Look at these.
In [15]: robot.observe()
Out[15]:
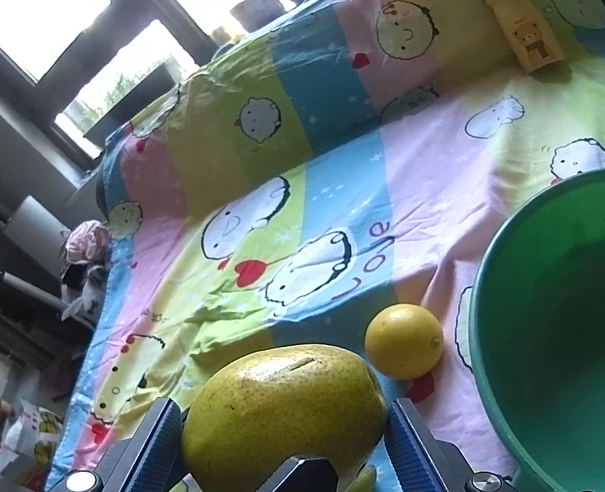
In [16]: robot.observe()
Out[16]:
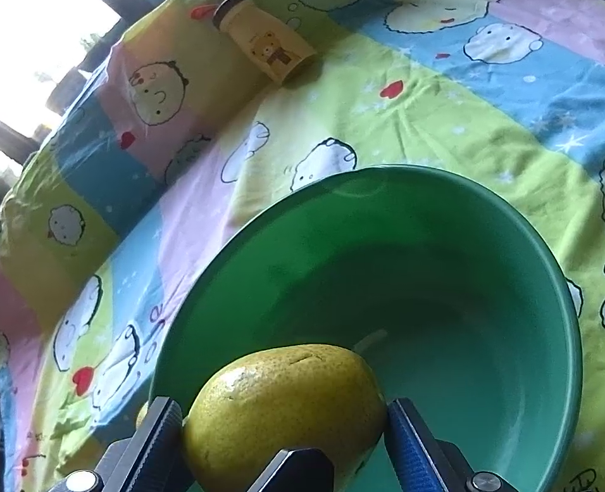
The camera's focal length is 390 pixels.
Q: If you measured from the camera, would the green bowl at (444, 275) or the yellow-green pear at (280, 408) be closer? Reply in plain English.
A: It looks like the yellow-green pear is nearer.
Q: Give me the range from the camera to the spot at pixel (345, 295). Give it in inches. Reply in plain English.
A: I'd say 9.5 inches.
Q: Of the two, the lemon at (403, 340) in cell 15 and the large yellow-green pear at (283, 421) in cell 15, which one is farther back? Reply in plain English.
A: The lemon is further.
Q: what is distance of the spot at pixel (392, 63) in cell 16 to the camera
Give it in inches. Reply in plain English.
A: The camera is 15.1 inches from the spot at pixel (392, 63) in cell 16.
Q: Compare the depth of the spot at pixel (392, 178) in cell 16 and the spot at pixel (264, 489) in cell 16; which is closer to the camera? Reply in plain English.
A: The closer one is the spot at pixel (264, 489) in cell 16.
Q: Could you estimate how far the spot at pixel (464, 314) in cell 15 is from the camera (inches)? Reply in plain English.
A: I'd estimate 9.7 inches.
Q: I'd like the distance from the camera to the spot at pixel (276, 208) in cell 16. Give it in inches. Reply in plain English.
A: Roughly 8.9 inches from the viewpoint.
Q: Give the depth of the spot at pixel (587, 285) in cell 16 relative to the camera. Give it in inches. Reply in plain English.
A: I'd estimate 6.5 inches.
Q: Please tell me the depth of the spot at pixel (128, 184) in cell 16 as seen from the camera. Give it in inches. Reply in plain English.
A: Somewhere near 22.6 inches.
